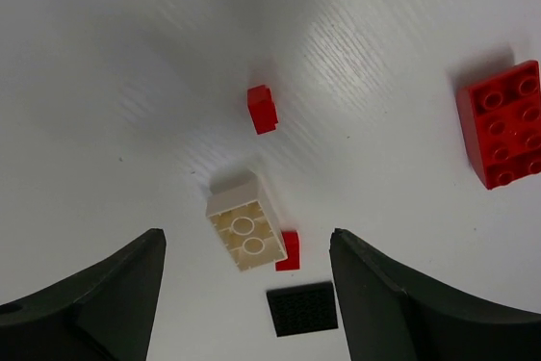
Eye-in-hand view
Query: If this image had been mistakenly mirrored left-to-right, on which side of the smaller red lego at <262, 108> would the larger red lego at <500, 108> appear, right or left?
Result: Left.
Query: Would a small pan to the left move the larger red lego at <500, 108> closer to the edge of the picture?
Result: Yes.
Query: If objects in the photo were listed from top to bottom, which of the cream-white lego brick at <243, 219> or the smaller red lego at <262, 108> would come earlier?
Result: The smaller red lego.
